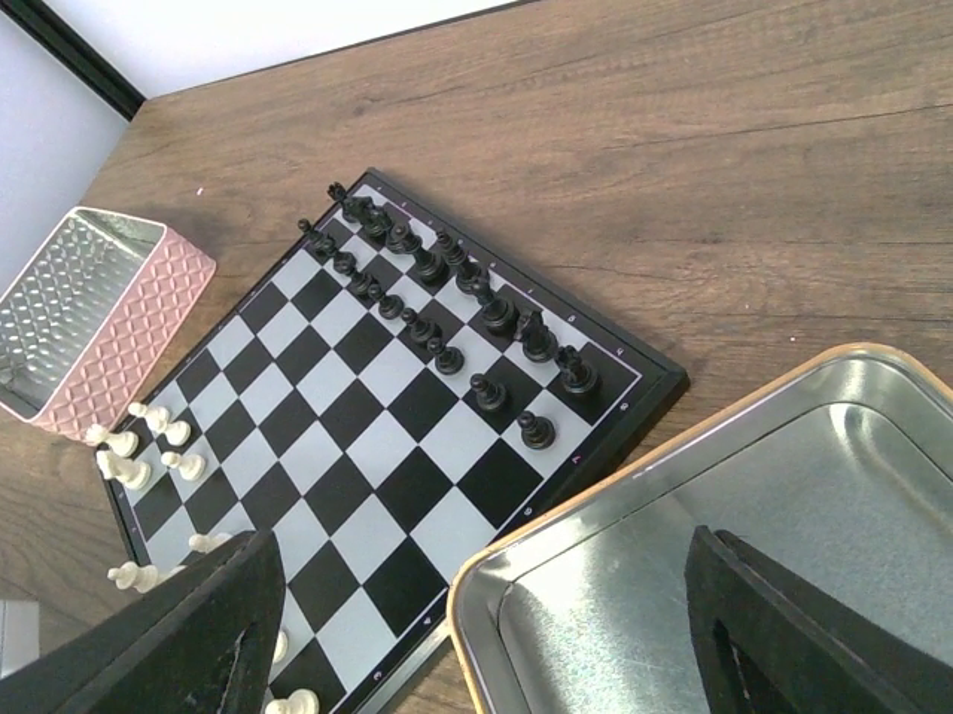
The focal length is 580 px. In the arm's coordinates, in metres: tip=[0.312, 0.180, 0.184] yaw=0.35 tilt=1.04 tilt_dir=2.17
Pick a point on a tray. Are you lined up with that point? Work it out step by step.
Tray: at (825, 469)
Spot straight below the gripper: (652, 651)
Offset right in the picture ≈ 0.077 m
Offset up in the picture ≈ 0.063 m
Picture right, in the arm's axes = (cos(yaw), sin(yaw)) = (cos(0.35), sin(0.35)) = (0.939, 0.343)
Picture up, in the arm's axes = (-sin(yaw), cos(yaw)) = (-0.343, 0.939)
Move = offset right × picture right + offset up × picture up = 0.077 × (0.939, 0.343) + 0.063 × (-0.343, 0.939) = (0.051, 0.086) m
Target = tip + move = (0.312, 0.180) + (0.051, 0.086) = (0.363, 0.266) m
Distance to move = √(0.051² + 0.086²) = 0.100 m
Lined up (within 0.02 m)? 0.100 ≥ 0.02, so no
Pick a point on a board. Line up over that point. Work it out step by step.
Board: at (335, 439)
Spot straight below the gripper: (652, 651)
Offset right in the picture ≈ -0.151 m
Offset up in the picture ≈ 0.108 m
Picture right, in the arm's axes = (cos(yaw), sin(yaw)) = (cos(0.35), sin(0.35)) = (0.939, 0.343)
Picture up, in the arm's axes = (-sin(yaw), cos(yaw)) = (-0.343, 0.939)
Move = offset right × picture right + offset up × picture up = -0.151 × (0.939, 0.343) + 0.108 × (-0.343, 0.939) = (-0.179, 0.050) m
Target = tip + move = (0.312, 0.180) + (-0.179, 0.050) = (0.133, 0.230) m
Distance to move = √((-0.179)² + 0.050²) = 0.186 m
Already lined up (within 0.02 m)? 0.186 ≥ 0.02, so no
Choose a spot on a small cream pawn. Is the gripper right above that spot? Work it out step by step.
Small cream pawn: at (189, 464)
Spot straight below the gripper: (652, 651)
Offset right in the picture ≈ -0.249 m
Offset up in the picture ≈ 0.105 m
Picture right, in the arm's axes = (cos(yaw), sin(yaw)) = (cos(0.35), sin(0.35)) = (0.939, 0.343)
Picture up, in the arm's axes = (-sin(yaw), cos(yaw)) = (-0.343, 0.939)
Move = offset right × picture right + offset up × picture up = -0.249 × (0.939, 0.343) + 0.105 × (-0.343, 0.939) = (-0.270, 0.013) m
Target = tip + move = (0.312, 0.180) + (-0.270, 0.013) = (0.042, 0.193) m
Distance to move = √((-0.270)² + 0.013²) = 0.270 m
Lined up (within 0.02 m)? 0.270 ≥ 0.02, so no
